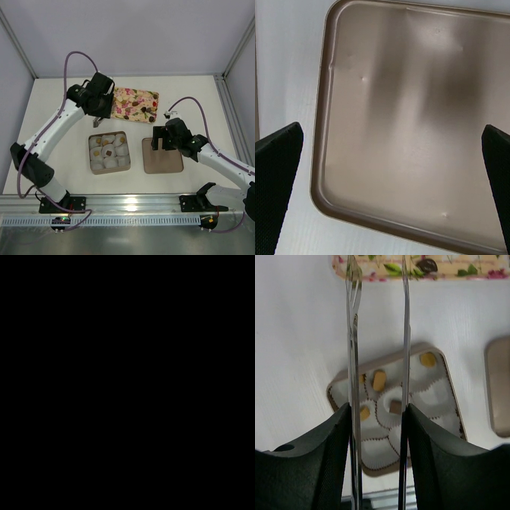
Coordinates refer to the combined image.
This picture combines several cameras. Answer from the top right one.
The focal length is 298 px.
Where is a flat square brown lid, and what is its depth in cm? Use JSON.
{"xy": [448, 119], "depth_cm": 22.8}
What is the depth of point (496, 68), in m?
0.214
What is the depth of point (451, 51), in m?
0.219
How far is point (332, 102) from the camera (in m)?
0.248
